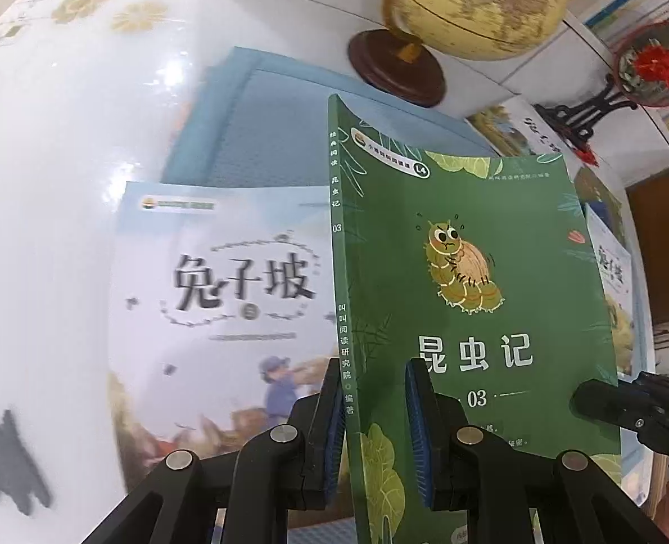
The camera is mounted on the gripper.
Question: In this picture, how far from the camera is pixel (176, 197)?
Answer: 20.9 cm

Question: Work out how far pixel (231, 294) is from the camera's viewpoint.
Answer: 20.5 cm

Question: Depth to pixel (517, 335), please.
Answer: 15.8 cm

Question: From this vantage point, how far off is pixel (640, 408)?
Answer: 11.3 cm

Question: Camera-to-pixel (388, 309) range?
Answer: 13.8 cm

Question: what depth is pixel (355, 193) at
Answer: 14.1 cm

